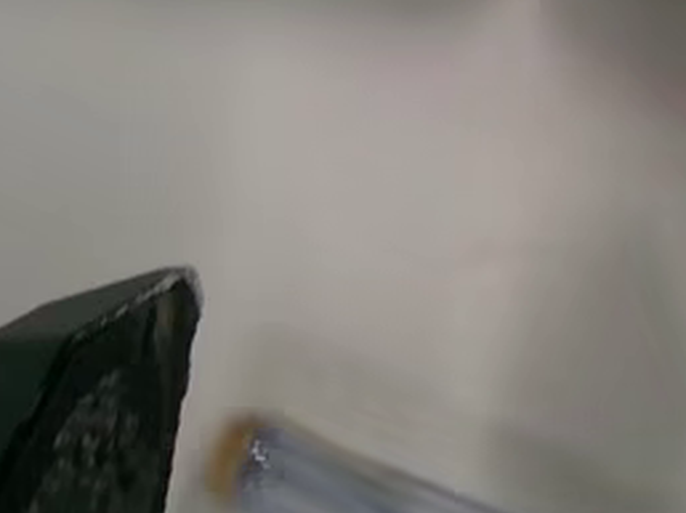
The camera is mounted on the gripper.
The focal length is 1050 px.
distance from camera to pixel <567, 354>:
6 inches
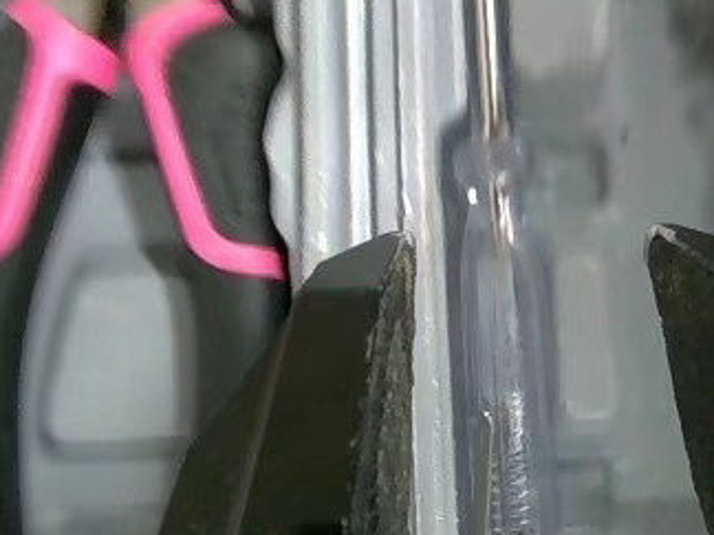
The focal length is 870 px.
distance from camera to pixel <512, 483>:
5 inches
